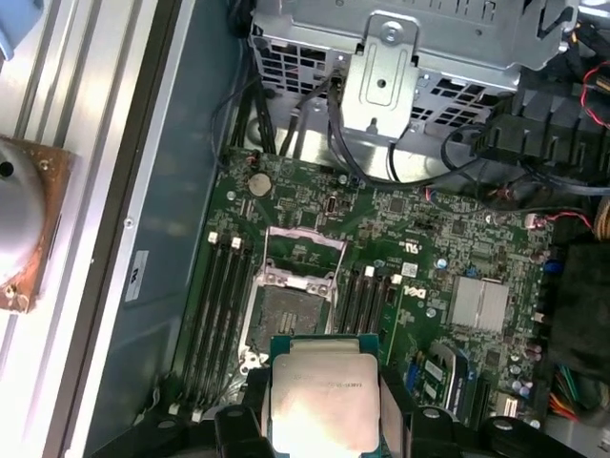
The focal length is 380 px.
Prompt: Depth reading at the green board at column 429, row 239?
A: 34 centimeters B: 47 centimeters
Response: A

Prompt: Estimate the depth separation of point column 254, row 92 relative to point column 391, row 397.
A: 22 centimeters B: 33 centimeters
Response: A

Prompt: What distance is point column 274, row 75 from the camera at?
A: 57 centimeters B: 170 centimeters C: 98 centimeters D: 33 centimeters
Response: D

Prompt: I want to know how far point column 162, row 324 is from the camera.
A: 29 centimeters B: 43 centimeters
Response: A

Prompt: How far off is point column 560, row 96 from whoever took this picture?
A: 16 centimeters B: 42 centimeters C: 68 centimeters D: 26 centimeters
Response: D

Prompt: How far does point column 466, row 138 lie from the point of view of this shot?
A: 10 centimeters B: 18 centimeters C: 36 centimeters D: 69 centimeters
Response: C

